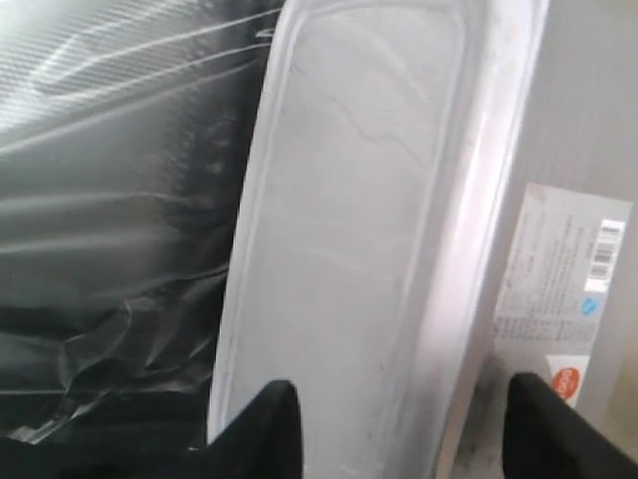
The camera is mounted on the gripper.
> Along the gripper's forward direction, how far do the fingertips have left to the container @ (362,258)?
About 0.037 m.
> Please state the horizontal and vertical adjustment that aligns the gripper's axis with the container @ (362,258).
0.009 m to the left and 0.022 m up.
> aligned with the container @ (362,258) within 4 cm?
yes
